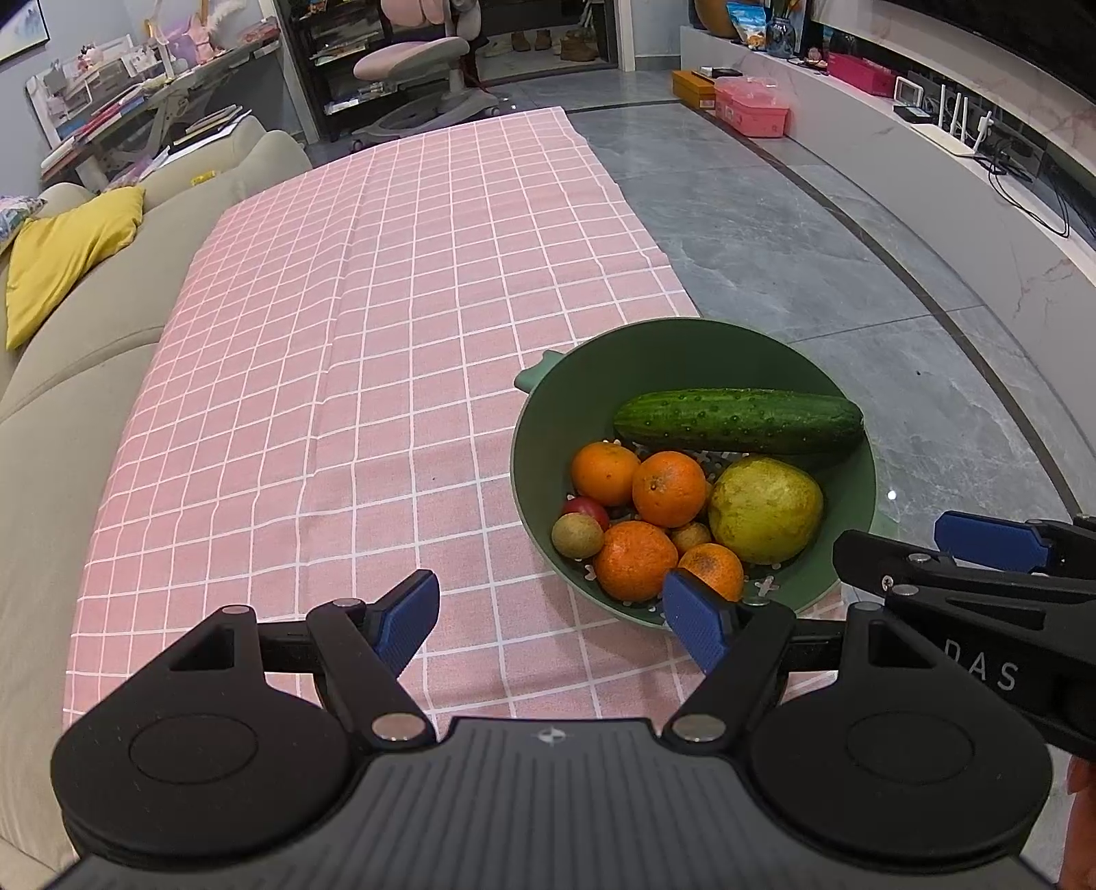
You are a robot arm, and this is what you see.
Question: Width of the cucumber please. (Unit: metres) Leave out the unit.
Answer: 0.036

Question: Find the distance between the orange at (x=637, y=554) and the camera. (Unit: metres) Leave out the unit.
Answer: 0.267

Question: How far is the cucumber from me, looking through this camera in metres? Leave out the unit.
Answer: 0.264

